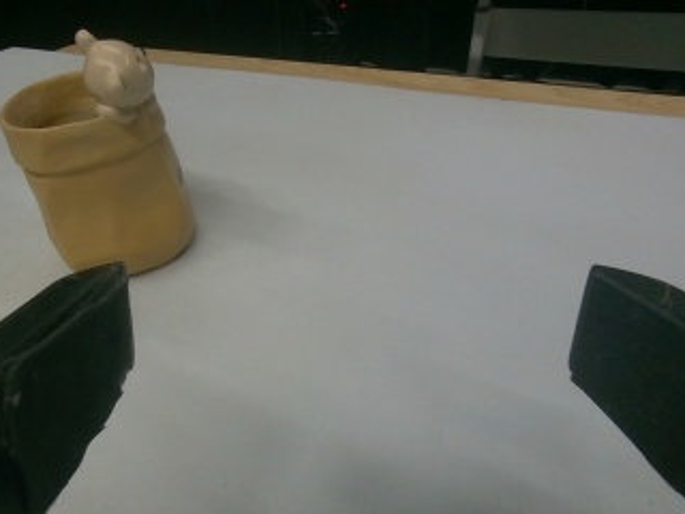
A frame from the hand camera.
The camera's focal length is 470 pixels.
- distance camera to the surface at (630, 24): 142 cm.
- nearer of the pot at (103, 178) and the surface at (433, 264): The pot at (103, 178).
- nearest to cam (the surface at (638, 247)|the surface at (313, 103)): The surface at (638, 247).
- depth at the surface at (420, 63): 169 cm.
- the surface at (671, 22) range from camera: 138 cm.
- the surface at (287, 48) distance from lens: 159 cm.
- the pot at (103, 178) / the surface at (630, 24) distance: 168 cm.
